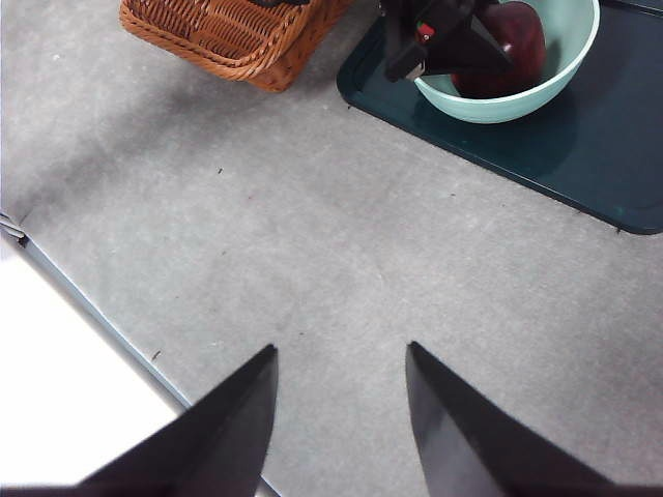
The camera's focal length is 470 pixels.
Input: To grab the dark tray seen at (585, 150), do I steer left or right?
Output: right
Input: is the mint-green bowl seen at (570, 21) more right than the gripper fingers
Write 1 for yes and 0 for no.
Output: 1
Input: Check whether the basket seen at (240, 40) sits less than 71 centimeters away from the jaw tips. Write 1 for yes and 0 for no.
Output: 1
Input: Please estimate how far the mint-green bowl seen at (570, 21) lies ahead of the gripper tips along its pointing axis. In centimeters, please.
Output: 22.5
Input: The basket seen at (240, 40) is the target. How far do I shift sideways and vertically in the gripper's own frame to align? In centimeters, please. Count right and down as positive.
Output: -9.2, -9.3
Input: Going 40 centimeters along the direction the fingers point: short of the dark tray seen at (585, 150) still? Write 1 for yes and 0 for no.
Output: 0
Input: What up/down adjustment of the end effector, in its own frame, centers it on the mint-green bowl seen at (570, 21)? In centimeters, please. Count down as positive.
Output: -9.8
